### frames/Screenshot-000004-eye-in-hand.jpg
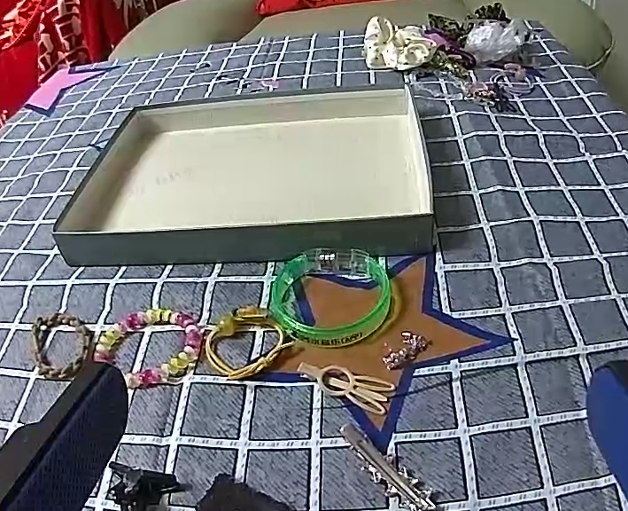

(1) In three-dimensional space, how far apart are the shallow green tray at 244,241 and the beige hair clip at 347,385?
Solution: roughly 5.1 in
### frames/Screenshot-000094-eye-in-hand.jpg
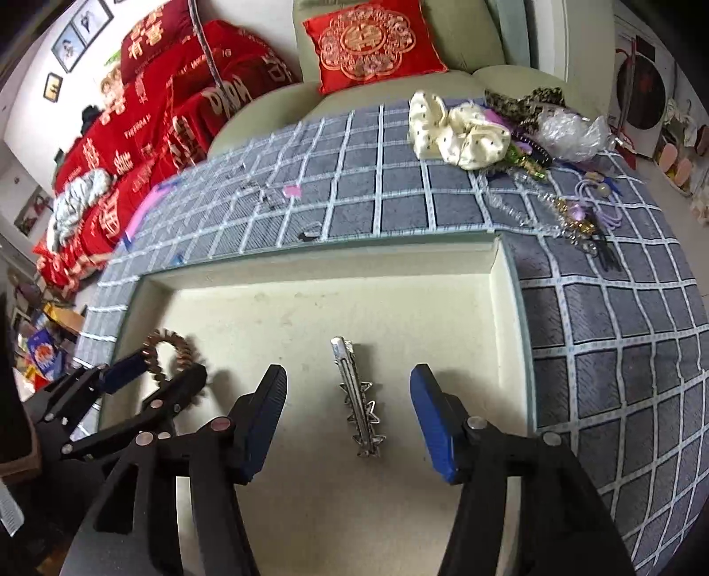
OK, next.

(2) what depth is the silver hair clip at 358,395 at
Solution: roughly 5.0 in
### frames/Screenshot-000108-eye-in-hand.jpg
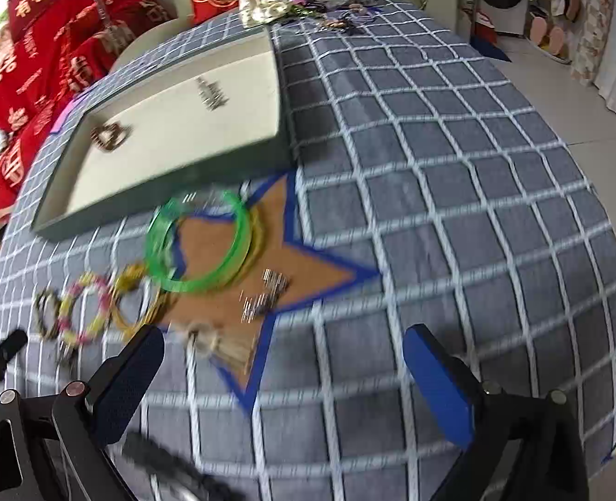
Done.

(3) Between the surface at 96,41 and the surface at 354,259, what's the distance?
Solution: roughly 45.7 in
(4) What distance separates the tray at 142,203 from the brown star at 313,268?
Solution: roughly 5.7 in
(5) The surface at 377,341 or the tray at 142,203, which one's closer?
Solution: the surface at 377,341
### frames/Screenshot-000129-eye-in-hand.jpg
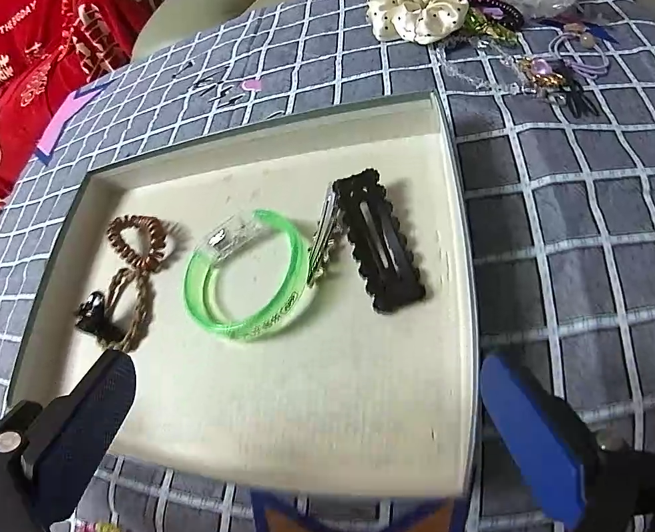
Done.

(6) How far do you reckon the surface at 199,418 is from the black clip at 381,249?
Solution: roughly 5.2 in
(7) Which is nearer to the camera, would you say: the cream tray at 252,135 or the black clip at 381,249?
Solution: the black clip
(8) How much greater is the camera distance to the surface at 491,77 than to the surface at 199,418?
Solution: roughly 2.0 in
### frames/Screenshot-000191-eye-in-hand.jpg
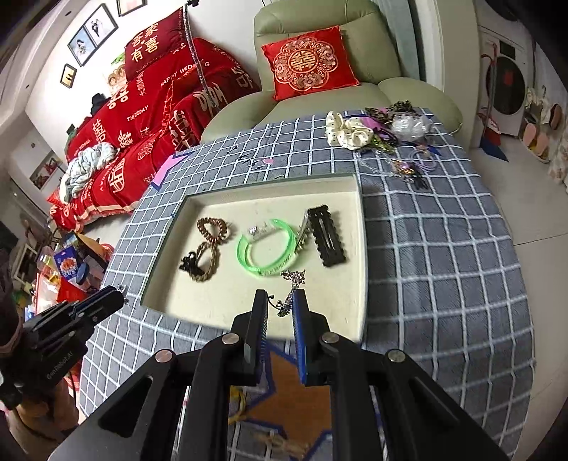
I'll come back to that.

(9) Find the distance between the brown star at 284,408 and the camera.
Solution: roughly 6.8 in
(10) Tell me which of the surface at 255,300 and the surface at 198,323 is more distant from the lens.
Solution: the surface at 198,323
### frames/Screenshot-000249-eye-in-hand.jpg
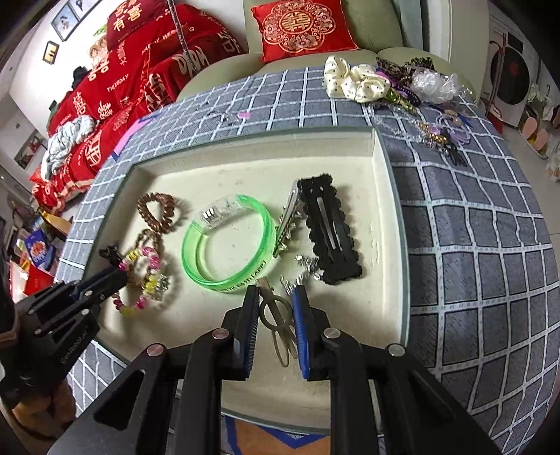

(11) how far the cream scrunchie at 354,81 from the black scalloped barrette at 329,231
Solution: roughly 8.1 in
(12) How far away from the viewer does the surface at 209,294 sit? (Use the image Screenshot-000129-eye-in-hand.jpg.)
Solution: roughly 9.4 in
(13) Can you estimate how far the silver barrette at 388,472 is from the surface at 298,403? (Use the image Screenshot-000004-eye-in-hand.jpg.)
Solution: roughly 2.7 in
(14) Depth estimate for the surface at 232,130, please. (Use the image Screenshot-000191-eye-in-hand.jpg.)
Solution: roughly 28.4 in
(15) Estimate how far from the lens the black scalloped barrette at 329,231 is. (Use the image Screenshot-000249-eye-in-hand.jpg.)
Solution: roughly 5.7 in
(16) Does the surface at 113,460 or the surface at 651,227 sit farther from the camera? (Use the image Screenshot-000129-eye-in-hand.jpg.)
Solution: the surface at 113,460
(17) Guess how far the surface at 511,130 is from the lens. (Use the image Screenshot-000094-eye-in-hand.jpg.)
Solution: roughly 7.8 in
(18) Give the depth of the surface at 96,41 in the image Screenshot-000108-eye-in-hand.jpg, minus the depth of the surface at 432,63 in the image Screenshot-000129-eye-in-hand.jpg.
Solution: 12.2 in
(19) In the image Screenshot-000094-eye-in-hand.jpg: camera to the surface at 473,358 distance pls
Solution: roughly 5.0 in
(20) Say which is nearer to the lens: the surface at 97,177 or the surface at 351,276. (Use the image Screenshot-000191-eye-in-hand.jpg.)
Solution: the surface at 351,276
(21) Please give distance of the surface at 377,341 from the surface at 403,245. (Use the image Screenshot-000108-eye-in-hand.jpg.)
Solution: roughly 2.2 in
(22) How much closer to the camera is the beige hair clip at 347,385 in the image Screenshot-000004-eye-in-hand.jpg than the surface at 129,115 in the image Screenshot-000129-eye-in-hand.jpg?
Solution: 3.6 in
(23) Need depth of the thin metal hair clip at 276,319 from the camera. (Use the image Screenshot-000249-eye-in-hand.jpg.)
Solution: roughly 4.8 in
